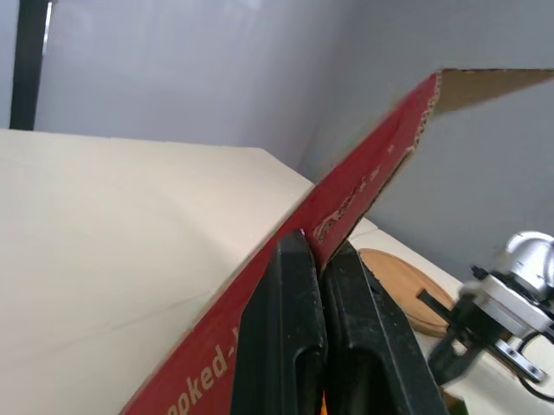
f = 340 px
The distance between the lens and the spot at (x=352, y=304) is 0.06m.
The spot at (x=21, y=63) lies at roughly 0.54m from the camera.
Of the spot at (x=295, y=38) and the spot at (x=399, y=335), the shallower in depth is the spot at (x=399, y=335).
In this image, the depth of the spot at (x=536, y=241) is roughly 0.33m.
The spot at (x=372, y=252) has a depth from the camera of 0.61m.
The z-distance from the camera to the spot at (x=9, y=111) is 0.56m.
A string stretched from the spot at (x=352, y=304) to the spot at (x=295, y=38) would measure 0.91m.
